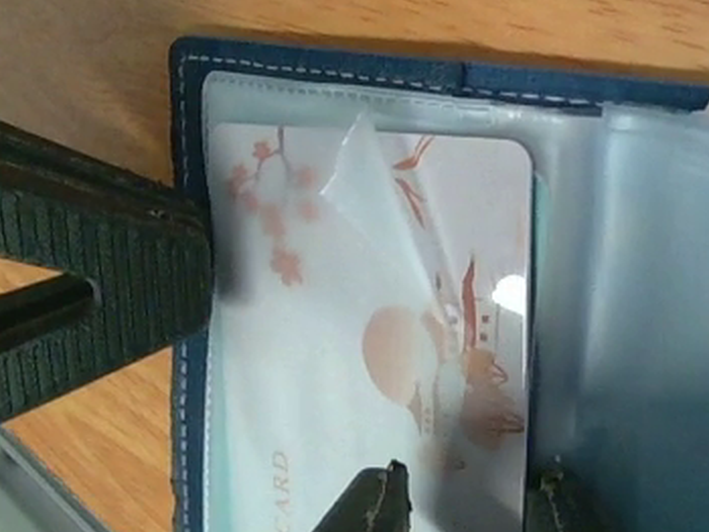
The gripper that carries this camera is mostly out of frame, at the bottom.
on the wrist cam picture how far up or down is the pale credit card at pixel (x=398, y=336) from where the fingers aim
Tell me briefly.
Roughly 15 millimetres up.
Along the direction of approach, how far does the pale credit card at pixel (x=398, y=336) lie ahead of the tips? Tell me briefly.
I'd say 14 millimetres.
